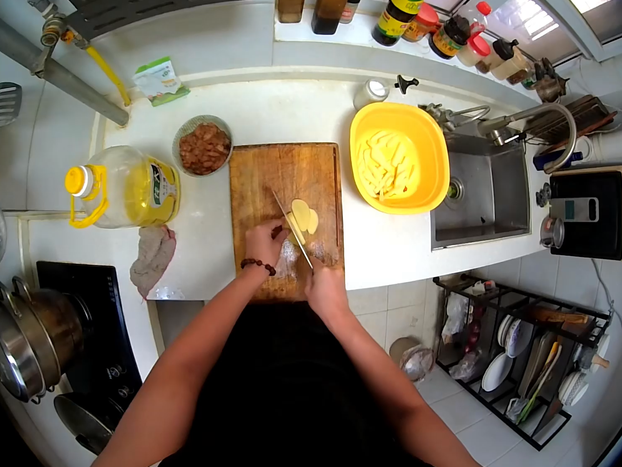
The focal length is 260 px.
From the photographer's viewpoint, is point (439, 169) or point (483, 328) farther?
point (483, 328)

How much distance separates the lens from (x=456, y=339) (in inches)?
62.77

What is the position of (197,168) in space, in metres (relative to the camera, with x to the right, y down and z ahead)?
(-0.266, -0.151, 0.549)

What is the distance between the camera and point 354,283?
2.204ft

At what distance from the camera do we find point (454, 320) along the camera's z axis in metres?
1.310

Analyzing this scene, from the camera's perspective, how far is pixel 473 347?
3.979 feet

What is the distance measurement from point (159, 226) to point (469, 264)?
0.932 meters

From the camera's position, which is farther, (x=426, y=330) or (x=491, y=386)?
(x=426, y=330)

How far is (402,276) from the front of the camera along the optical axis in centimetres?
69.7

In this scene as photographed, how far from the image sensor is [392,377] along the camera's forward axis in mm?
364

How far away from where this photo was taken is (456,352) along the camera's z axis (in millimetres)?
1594

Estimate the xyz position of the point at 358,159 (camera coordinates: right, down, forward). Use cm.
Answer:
(12.7, -19.3, 64.5)

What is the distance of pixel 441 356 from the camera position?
147.3 cm

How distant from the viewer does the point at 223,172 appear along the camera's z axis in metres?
0.597

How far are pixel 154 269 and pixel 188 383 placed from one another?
1.307 ft

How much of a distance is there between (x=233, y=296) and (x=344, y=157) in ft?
1.460

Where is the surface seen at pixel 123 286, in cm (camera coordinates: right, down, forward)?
(-53.2, 15.7, 57.7)

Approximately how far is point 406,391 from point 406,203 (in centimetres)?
47.9

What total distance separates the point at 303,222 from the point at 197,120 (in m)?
0.358

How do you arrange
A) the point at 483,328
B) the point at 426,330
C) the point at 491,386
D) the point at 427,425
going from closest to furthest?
the point at 427,425
the point at 491,386
the point at 483,328
the point at 426,330

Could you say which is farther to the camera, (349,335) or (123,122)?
(123,122)

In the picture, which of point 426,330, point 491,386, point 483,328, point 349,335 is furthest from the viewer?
point 426,330

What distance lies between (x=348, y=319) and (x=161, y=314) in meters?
0.710
